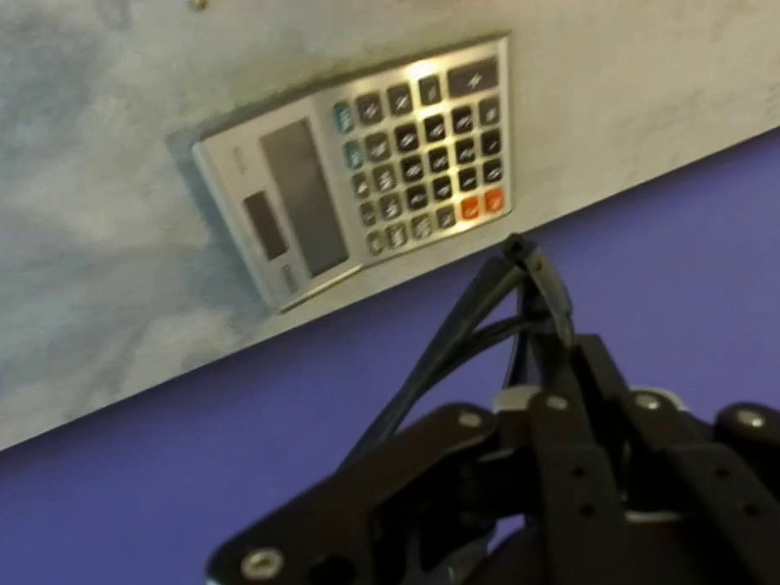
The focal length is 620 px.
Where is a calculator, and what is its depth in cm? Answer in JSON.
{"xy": [363, 172], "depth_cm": 29.2}
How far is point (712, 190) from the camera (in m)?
0.427
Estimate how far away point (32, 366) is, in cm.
31.3
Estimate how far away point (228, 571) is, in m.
0.082
